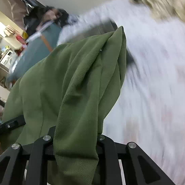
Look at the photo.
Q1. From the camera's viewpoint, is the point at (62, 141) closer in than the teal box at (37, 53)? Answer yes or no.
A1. yes

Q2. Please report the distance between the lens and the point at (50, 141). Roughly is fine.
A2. roughly 7 cm

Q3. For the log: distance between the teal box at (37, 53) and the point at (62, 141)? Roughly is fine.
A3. roughly 70 cm

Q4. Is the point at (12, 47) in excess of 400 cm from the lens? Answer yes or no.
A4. no

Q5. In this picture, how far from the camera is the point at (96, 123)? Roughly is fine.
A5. roughly 8 cm

